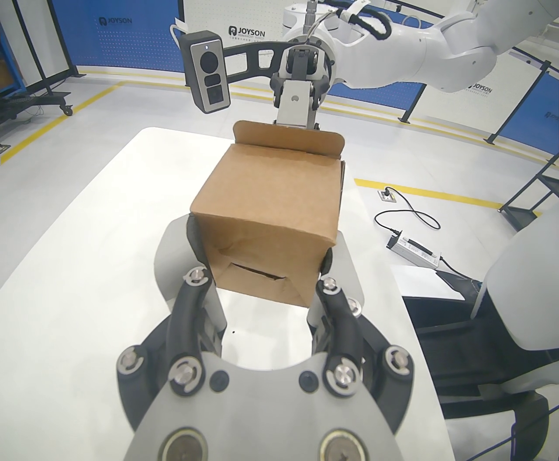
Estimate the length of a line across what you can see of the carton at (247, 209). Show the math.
Actual size: about 7.7 cm
Edge pixels: (192, 202), (338, 222)
Size in pixels = sqrt((338 - 192)^2 + (222 - 202)^2) = 147 px
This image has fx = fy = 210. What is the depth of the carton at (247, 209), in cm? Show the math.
Distance = focal length * actual size / size in pixels = 210 * 7.7 / 147 = 11.0 cm
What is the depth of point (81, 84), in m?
2.311
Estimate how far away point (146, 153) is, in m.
0.493
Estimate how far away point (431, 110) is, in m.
2.732
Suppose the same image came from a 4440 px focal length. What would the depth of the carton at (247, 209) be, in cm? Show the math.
Distance = focal length * actual size / size in pixels = 4440 * 7.7 / 147 = 232.6 cm
